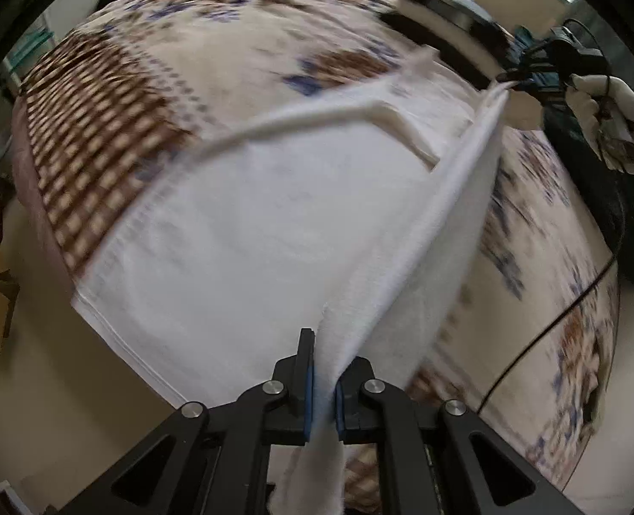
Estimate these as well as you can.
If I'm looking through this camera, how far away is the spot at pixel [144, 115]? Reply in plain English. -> Measured from the camera, the spot at pixel [144, 115] is 7.8 inches away.
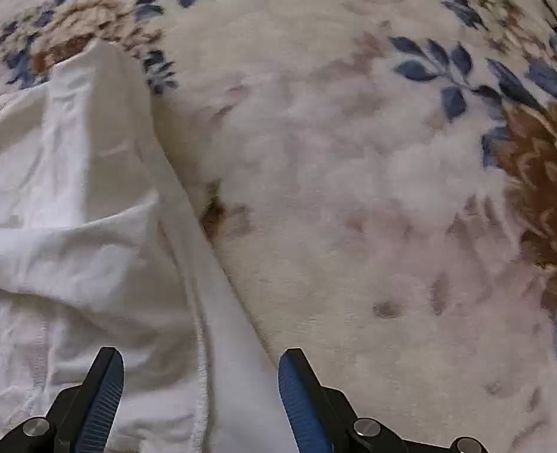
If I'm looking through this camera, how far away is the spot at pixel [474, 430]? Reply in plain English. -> Measured from the camera, the spot at pixel [474, 430] is 5.7 inches away.
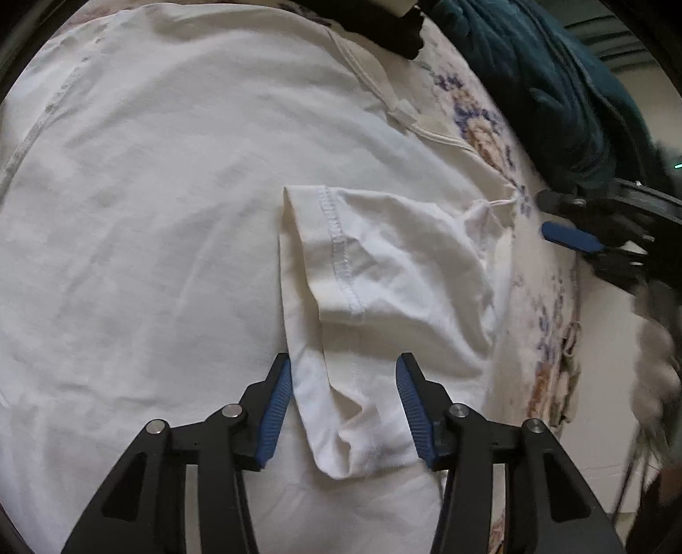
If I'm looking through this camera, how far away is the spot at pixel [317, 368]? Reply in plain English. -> Measured from the camera, the spot at pixel [317, 368] is 4.9 inches away.
